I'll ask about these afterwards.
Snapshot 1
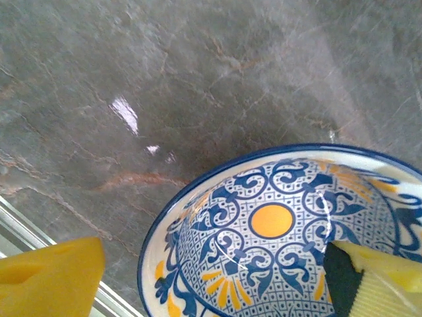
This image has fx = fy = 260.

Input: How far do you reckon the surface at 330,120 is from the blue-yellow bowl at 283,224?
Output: Roughly 6.0 cm.
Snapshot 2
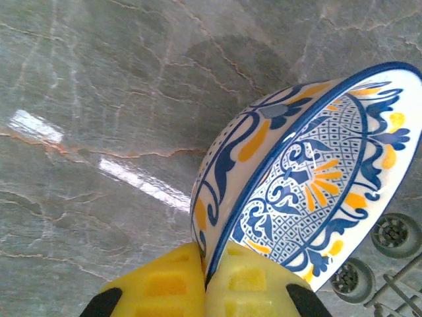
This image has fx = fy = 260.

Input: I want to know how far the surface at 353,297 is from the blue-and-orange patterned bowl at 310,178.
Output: Roughly 13.1 cm in a straight line.
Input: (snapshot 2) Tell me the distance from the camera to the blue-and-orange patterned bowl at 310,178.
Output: Roughly 14.7 cm from the viewpoint.
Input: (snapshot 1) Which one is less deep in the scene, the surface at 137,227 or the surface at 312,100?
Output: The nearer one is the surface at 312,100.
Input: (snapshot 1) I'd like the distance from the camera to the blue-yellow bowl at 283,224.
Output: Looks like 14.2 cm.
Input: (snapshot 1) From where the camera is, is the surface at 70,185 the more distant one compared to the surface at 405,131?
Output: yes
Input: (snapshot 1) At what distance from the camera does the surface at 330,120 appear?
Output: It's about 12.4 cm away.
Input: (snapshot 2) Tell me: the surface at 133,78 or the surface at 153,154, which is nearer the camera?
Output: Closer: the surface at 133,78
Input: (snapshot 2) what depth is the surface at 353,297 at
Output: The surface at 353,297 sits about 20.6 cm away.
